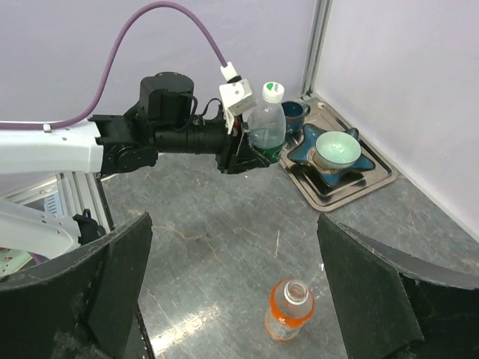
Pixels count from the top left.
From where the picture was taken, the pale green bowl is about 745 mm away.
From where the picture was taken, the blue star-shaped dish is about 759 mm away.
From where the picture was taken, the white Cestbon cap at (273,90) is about 427 mm away.
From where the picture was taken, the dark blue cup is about 834 mm away.
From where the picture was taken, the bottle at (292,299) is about 374 mm away.
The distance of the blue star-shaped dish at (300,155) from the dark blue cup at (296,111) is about 150 mm.
